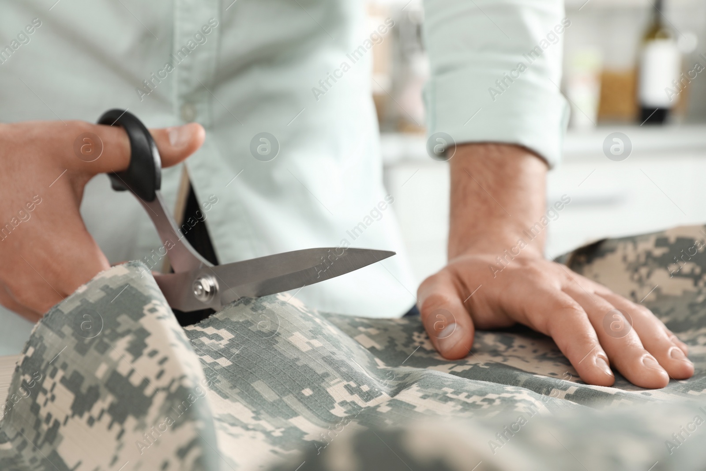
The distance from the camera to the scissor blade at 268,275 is 55.3 centimeters.
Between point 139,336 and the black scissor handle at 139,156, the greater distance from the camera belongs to the black scissor handle at 139,156.
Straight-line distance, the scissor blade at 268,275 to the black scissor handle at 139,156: 12.7 centimeters.
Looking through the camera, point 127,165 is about 61.6 centimeters away.
